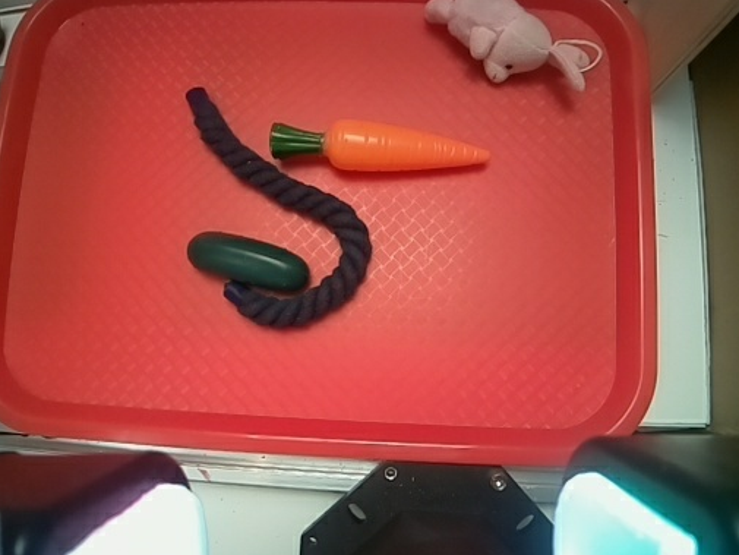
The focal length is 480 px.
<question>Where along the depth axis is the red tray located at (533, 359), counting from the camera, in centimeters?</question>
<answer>28.1 cm.</answer>
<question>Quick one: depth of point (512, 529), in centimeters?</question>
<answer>25.2 cm.</answer>
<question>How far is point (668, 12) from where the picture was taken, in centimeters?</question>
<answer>27.0 cm.</answer>
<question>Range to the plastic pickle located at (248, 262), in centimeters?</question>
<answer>27.6 cm.</answer>
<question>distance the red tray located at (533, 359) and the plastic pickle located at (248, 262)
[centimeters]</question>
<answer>17.5 cm.</answer>
